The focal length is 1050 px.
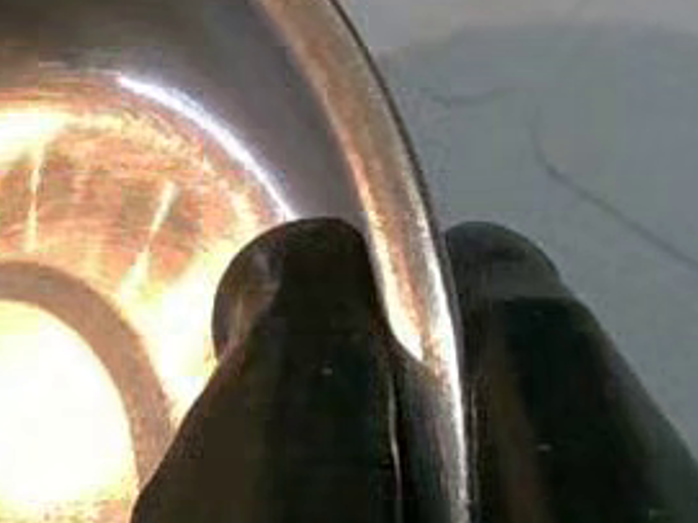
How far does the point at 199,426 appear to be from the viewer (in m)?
0.068

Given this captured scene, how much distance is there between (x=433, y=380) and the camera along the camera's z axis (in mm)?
73

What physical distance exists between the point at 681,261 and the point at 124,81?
7.5 centimetres

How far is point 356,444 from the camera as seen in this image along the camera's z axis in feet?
0.215

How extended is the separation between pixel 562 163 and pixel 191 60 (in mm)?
56

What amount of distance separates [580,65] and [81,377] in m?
0.085

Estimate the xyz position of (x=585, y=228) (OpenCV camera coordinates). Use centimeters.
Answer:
(3.1, -0.5, 14.2)

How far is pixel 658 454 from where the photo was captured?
0.064 m

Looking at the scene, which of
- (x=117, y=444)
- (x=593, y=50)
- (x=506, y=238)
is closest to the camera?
(x=506, y=238)

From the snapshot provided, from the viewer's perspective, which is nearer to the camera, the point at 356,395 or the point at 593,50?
the point at 356,395

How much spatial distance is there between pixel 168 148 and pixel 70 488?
0.146 feet

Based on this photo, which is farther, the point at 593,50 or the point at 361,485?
the point at 593,50

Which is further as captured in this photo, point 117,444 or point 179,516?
point 117,444

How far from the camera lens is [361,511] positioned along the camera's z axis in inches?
2.46

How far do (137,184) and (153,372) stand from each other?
1.00 inches

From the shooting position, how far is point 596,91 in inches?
5.99

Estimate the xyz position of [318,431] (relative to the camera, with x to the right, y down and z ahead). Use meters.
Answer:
(-0.002, 0.010, 0.065)

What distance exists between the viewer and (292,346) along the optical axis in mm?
71

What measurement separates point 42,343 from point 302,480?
8.5 centimetres

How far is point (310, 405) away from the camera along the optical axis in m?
0.067

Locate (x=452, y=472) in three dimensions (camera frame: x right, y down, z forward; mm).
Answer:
(7, 14, 70)

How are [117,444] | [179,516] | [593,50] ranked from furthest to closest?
[593,50] → [117,444] → [179,516]

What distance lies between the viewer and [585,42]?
157mm
